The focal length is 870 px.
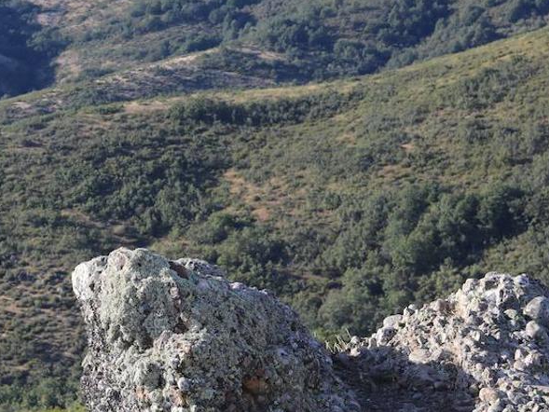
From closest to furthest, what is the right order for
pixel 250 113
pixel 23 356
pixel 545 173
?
pixel 23 356 < pixel 545 173 < pixel 250 113

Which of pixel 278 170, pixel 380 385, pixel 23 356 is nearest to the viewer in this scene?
pixel 380 385

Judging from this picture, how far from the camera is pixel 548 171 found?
44798 millimetres

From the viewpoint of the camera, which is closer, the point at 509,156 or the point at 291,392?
the point at 291,392

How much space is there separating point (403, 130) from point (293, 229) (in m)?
13.8

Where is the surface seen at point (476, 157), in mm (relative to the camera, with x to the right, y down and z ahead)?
(11475, -2748, 50751)

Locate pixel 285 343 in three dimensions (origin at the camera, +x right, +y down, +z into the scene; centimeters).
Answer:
(8, 103, 647)

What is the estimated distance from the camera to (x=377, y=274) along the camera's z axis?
4097 centimetres

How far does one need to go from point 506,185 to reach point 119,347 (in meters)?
40.2

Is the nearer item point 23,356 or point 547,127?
point 23,356

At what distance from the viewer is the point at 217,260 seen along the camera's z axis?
144 feet

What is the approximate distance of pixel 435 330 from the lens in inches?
292

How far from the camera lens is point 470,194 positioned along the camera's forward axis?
44355 mm

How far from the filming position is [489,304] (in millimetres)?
7393

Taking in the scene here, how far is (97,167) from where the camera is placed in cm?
5745

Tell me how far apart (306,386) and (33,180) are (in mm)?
51721

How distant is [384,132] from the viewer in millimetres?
57758

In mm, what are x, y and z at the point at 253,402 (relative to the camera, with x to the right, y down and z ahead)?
(-149, 1361, 5968)

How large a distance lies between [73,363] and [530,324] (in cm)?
3028

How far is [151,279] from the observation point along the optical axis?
629cm

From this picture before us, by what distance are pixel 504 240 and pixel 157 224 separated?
2036 cm

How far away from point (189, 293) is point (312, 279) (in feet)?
120

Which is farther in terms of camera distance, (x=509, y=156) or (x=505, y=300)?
(x=509, y=156)
